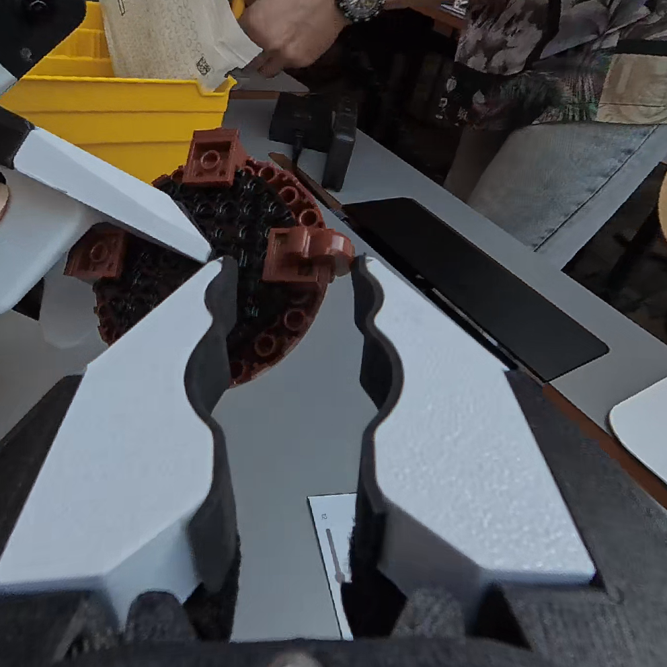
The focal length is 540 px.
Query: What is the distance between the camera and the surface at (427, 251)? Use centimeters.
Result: 50.7 centimeters
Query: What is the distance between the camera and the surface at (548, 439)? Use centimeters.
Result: 8.4 centimeters
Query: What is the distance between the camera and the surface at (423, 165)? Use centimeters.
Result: 264.3 centimeters
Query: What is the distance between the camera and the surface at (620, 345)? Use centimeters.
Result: 46.7 centimeters
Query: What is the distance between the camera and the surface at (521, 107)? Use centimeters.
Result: 68.2 centimeters
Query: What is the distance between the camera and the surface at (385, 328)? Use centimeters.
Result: 10.6 centimeters
